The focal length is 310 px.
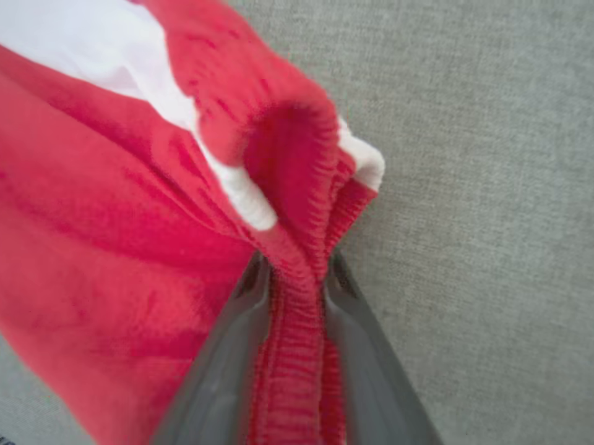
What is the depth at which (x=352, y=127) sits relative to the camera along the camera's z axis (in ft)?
0.294

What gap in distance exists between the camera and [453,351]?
0.087 meters

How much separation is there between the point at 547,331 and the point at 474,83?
73mm

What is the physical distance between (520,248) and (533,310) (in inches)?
0.70

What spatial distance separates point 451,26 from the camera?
3.32 inches

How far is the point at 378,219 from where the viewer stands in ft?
0.292

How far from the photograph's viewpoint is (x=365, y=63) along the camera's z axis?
89 mm

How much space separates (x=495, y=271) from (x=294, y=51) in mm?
88

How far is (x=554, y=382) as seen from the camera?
8.2cm

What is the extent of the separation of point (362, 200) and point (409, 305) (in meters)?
0.034

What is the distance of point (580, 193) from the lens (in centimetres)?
7.8

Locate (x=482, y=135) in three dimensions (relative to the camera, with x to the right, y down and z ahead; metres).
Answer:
(0.052, -0.024, 0.083)

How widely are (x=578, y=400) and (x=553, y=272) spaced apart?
3.8cm

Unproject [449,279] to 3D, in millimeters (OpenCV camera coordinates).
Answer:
(44, 16, 86)

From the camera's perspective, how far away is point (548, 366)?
8.2cm

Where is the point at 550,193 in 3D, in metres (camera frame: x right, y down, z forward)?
(0.069, -0.008, 0.080)

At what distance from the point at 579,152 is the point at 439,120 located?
38 millimetres

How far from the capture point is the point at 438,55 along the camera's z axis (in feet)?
0.279
